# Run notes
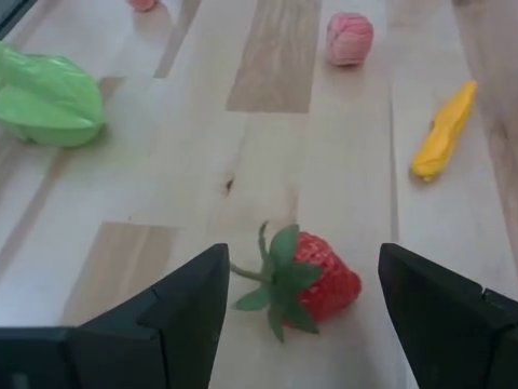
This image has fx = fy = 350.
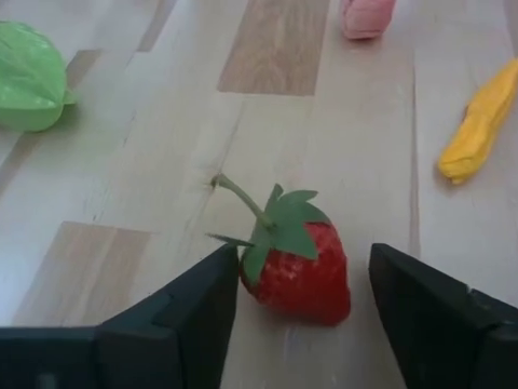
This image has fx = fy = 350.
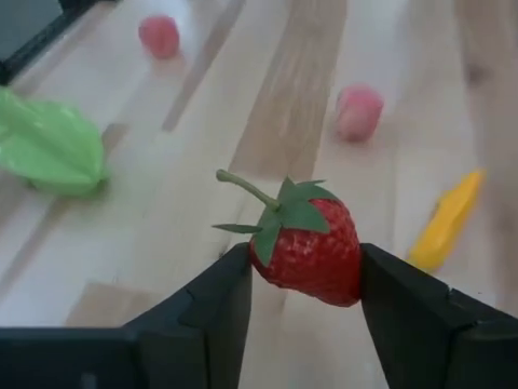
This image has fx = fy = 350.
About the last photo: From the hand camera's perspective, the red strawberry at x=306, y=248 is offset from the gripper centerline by 1.1 centimetres up.
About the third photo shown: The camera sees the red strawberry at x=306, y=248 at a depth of 9.3 centimetres.
